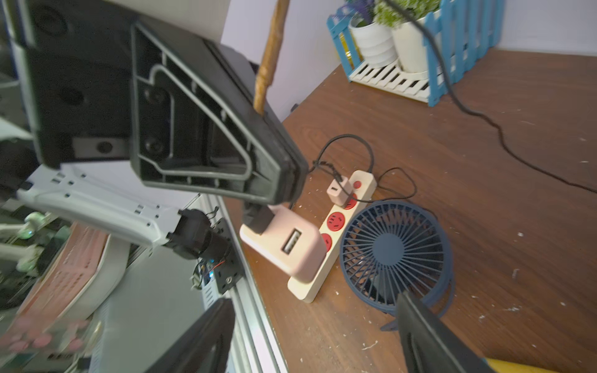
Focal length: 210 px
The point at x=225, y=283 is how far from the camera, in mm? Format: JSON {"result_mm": 469}
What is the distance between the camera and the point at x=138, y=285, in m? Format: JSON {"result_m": 0.646}
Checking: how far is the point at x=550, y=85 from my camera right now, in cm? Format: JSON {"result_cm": 34.9}
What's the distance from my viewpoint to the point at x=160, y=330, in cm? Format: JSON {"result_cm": 50.6}
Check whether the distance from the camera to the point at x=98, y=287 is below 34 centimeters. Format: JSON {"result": false}
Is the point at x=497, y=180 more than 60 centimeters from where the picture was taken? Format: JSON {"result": false}
